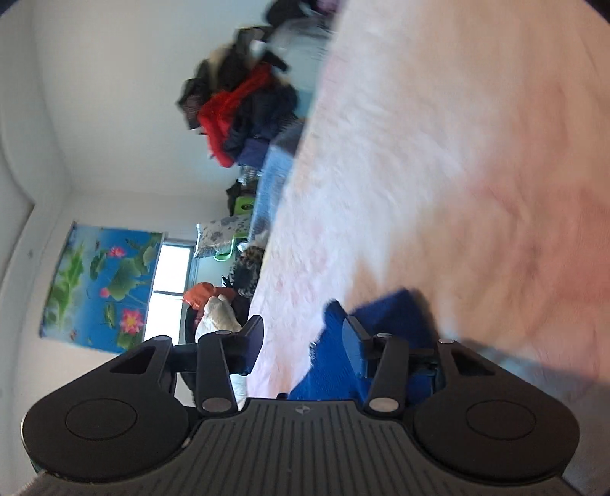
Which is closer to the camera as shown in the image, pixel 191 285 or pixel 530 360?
pixel 530 360

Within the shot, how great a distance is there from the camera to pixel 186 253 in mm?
2617

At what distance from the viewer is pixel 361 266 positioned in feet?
0.659

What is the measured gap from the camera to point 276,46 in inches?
49.97

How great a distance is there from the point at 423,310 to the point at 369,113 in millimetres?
154

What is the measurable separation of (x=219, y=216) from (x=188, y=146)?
0.841 metres

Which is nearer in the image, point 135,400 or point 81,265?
point 135,400

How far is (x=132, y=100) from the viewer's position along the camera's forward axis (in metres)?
1.788

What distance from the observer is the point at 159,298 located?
231.9 centimetres

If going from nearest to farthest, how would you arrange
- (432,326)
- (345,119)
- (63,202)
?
(432,326)
(345,119)
(63,202)

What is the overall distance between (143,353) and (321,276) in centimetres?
21.8

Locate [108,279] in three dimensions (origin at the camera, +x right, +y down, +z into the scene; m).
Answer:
(-1.801, 0.223, 2.195)

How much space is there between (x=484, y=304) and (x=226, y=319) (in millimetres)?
831

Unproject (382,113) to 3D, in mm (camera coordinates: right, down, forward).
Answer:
(58, -102, 179)

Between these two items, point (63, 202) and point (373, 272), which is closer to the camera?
point (373, 272)

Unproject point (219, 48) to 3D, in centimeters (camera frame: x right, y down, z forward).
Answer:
(-57.9, -145.2, 153.2)

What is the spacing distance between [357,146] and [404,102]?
71mm

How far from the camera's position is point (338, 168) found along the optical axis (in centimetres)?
25.9

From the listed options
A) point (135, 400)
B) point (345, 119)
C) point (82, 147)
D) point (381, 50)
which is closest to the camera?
point (135, 400)

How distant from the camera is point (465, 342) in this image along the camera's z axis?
10.0 centimetres

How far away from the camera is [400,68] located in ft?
0.501

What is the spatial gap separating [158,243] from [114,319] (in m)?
0.871

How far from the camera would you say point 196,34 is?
4.713ft
